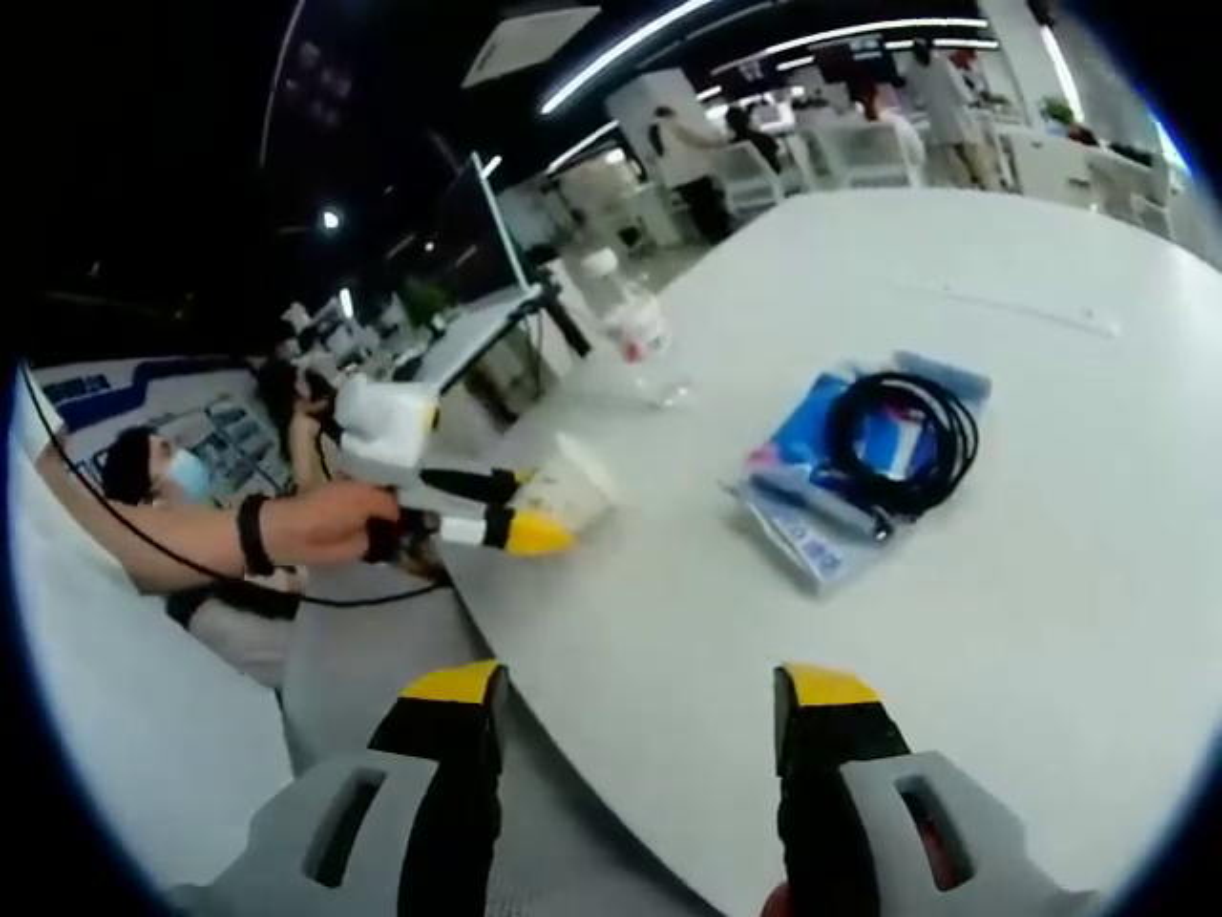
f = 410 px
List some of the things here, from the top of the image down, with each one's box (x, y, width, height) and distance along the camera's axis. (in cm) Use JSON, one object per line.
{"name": "white office chair", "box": [712, 141, 73, 83], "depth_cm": 220.7}
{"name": "computer monitor", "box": [380, 155, 149, 151], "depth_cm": 60.5}
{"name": "clear plastic bottle", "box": [582, 248, 109, 159], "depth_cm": 35.9}
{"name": "coiled black cable", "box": [825, 371, 155, 149], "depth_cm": 21.2}

